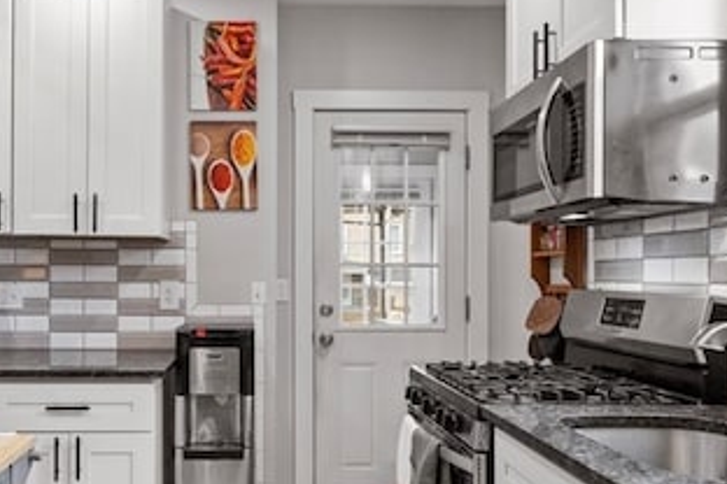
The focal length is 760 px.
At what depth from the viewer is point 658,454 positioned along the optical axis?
6.03ft

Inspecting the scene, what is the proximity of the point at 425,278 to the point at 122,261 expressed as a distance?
151 centimetres

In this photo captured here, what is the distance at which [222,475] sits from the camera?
291cm

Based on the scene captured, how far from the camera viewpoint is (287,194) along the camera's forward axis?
376 centimetres

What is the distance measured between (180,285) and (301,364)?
0.72m

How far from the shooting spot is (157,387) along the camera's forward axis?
9.17 ft

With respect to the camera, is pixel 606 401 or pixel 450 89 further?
pixel 450 89

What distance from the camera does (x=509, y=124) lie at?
103 inches

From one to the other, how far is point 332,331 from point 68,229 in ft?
4.61

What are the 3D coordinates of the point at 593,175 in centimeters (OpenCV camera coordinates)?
(57, -16, 204)

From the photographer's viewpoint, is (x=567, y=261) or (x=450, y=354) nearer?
(x=567, y=261)

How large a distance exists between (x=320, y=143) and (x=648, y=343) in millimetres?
2008

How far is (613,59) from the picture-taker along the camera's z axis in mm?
2055

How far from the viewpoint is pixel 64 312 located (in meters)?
3.28

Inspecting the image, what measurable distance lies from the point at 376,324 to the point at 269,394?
0.69 m

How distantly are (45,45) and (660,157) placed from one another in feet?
7.58

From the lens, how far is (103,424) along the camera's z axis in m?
2.68

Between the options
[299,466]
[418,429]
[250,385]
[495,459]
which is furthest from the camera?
[299,466]

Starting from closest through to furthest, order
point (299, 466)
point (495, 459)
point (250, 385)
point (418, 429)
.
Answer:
point (495, 459) < point (418, 429) < point (250, 385) < point (299, 466)

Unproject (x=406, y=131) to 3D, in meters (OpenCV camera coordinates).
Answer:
(0.20, -0.55, 3.91)

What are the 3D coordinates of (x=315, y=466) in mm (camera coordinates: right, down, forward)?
(-244, 1114, 3732)

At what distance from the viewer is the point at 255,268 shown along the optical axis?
347cm

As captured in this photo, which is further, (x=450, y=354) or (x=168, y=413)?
(x=450, y=354)
